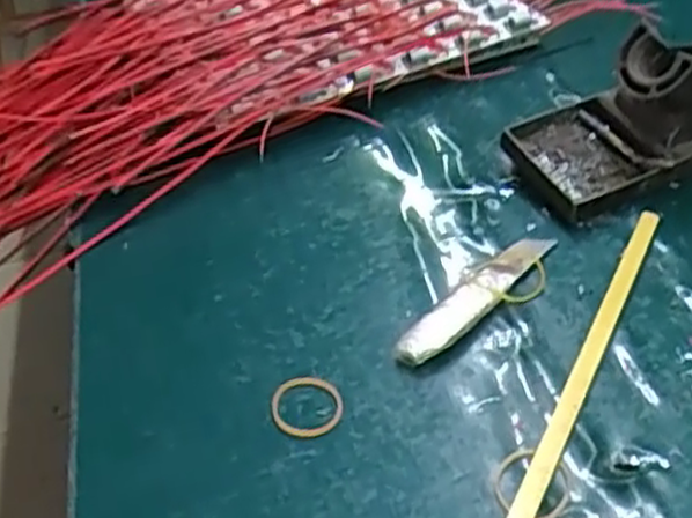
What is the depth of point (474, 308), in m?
0.407
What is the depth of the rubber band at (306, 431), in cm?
37.1
